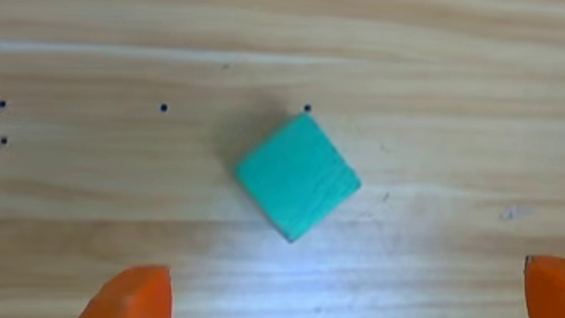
The width across the green cube works out to 41 mm.
The picture puts the green cube at a depth of 268 mm.
